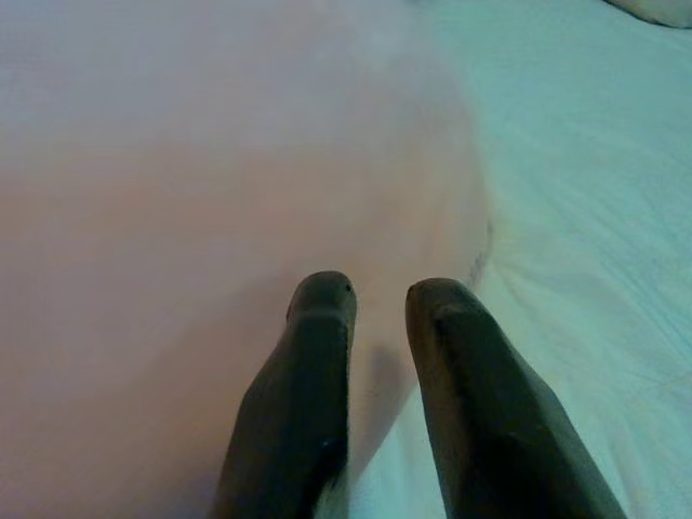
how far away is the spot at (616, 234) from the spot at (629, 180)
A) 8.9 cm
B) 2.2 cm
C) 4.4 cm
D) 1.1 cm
A
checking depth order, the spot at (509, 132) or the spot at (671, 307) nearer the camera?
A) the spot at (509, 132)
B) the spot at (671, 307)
B
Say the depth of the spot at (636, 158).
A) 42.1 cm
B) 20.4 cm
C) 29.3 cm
A
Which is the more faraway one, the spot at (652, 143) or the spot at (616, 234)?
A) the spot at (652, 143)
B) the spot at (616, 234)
A
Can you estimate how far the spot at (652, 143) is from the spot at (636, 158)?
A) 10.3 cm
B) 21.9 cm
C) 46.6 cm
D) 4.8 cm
D
